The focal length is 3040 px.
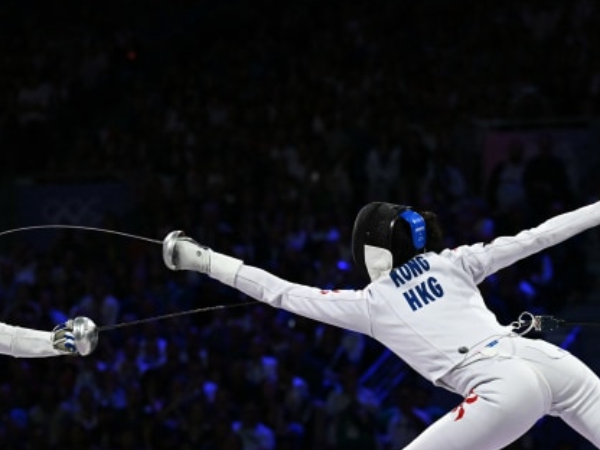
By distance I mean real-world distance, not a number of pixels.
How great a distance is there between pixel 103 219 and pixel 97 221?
0.49 feet

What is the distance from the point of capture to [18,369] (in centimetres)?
1880

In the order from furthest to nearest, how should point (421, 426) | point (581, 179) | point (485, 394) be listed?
point (581, 179) > point (421, 426) > point (485, 394)

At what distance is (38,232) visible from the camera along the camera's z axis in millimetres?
21608

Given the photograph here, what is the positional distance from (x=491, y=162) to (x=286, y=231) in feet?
4.71

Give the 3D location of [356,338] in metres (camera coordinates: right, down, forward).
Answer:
(0.34, 0.68, 18.22)

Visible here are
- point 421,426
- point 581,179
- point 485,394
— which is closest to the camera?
point 485,394

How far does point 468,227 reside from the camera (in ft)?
61.8

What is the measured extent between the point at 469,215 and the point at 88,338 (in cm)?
891

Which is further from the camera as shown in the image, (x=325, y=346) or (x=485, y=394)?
(x=325, y=346)

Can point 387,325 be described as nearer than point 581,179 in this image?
Yes

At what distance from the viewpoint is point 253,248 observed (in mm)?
19842

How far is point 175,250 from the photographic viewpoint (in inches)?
404

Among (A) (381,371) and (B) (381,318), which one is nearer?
(B) (381,318)

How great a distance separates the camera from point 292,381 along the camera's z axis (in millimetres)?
17786

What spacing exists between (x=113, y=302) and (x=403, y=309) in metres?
9.99

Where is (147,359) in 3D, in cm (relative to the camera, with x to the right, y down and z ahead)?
(-94, 83, 1871)

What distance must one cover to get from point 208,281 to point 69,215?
2390 millimetres

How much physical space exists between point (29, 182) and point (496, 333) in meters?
12.2

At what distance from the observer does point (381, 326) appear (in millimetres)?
9785

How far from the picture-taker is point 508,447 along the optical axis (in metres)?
16.2

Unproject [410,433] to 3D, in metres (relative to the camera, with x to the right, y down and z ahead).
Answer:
(0.60, 1.14, 16.64)

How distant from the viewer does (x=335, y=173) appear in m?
20.7
